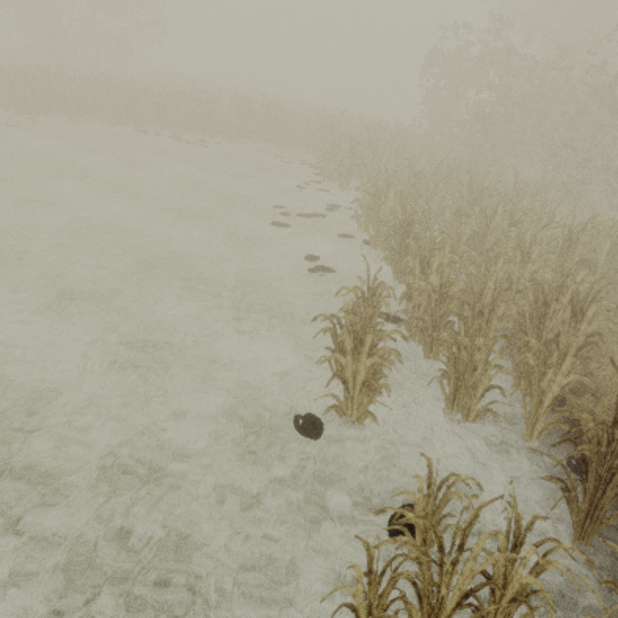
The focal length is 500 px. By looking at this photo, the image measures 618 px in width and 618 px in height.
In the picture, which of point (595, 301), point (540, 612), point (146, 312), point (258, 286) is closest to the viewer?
point (540, 612)

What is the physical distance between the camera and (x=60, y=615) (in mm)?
4277

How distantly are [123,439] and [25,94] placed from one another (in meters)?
20.1

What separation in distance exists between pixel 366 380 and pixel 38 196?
11.3 metres

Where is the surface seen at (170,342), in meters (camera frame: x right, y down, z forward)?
(-2.27, 0.55, 8.17)

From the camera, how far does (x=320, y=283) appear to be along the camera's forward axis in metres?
10.9

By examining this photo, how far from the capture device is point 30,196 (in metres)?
13.1

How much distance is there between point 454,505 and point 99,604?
3680 millimetres

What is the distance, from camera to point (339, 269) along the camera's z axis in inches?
458

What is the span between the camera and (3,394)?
6.59 m

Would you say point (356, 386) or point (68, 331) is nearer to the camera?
point (356, 386)

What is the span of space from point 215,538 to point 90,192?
38.8 ft

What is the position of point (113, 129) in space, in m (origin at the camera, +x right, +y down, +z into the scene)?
(-8.37, -7.68, 21.42)

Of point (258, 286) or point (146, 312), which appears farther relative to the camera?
point (258, 286)

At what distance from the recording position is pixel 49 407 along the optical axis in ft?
21.3

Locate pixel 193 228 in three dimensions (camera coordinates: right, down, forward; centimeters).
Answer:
(-296, -206, 1283)

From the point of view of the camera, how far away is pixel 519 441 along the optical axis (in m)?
6.61

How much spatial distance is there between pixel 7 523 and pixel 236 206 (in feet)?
36.7

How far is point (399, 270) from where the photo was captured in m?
10.5

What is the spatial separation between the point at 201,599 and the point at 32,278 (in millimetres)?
7197

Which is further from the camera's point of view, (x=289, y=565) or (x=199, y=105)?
(x=199, y=105)

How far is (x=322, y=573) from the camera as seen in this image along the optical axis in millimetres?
4809

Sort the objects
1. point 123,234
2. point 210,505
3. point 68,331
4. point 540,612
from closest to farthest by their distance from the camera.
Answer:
point 540,612, point 210,505, point 68,331, point 123,234
